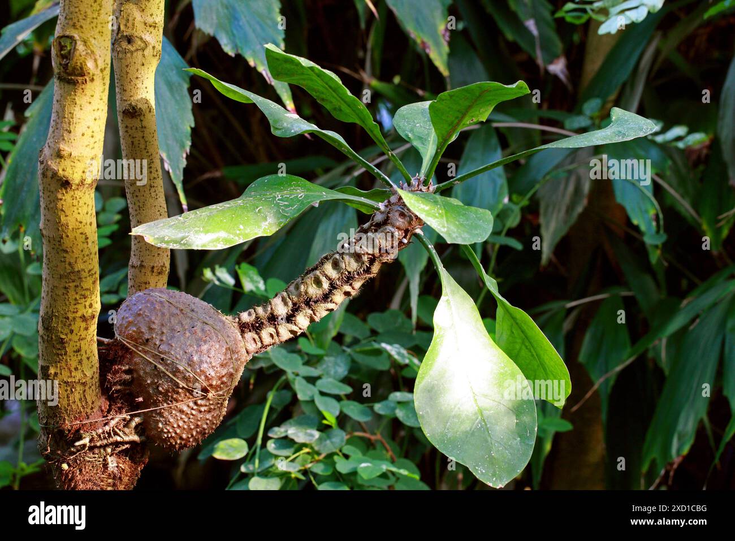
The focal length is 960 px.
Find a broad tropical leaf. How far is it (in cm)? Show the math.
Pixel: (473, 394)
Edges: (436, 257), (502, 484)
Size in pixels = sqrt((502 - 436)^2 + (484 - 257)^2) = 236 px
True size: about 17.1 cm
Depth = focal length * true size / size in pixels = 960 * 17.1 / 236 = 69.6 cm
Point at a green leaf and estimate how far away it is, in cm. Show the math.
Pixel: (240, 215)
Edges: (147, 241), (359, 199)
Size in pixels = sqrt((359 - 147)^2 + (241 - 199)^2) = 216 px
True size: about 15.1 cm
Depth = focal length * true size / size in pixels = 960 * 15.1 / 216 = 67.1 cm
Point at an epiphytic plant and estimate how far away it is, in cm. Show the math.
Pixel: (461, 350)
Edges: (112, 345), (651, 129)
Size in pixels = sqrt((651 - 112)^2 + (345 - 129)^2) = 581 px
True size: about 42.9 cm
Depth = focal length * true size / size in pixels = 960 * 42.9 / 581 = 70.9 cm
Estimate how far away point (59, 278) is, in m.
0.673
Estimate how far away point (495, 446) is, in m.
0.682
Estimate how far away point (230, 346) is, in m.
0.721
